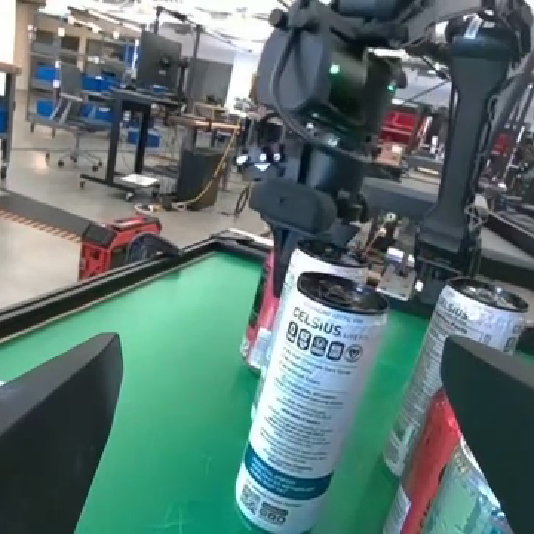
1. To get to the white-labelled can near (478, 310) in this view, which way must the red can near (263, 312) slide, left or right?
(a) left
(b) right
b
2. in terms of distance from the camera, is the white can near (330, 333) farther or closer than the red can near (263, 312)?
(a) closer
(b) farther
a
3. From the camera's perspective, does the hand sit right or left of the white can near (330, 333)?
(a) right
(b) left
b
